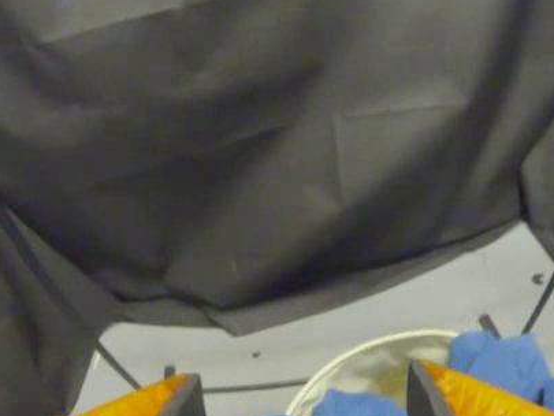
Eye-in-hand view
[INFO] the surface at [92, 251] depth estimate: 110 cm.
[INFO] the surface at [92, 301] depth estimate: 113 cm.
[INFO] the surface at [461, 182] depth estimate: 123 cm.
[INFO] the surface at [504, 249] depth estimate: 132 cm.
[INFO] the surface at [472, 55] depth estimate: 99 cm.
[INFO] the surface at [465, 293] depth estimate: 120 cm.
